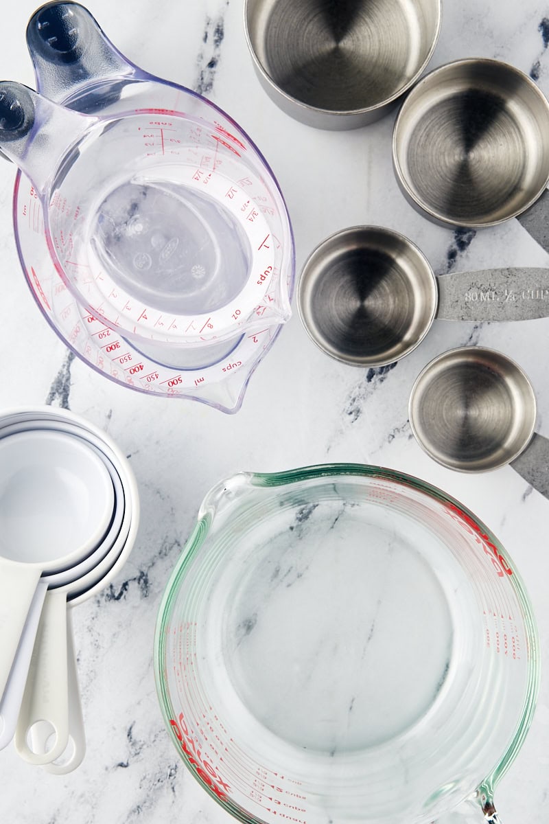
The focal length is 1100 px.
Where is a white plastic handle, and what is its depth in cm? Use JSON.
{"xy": [46, 684], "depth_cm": 47.7}
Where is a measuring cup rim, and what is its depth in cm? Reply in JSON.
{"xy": [464, 358], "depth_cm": 55.6}
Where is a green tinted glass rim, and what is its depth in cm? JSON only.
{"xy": [355, 473], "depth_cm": 48.7}
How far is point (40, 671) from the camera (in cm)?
47.8
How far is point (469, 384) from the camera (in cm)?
56.0
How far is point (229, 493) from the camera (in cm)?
49.7
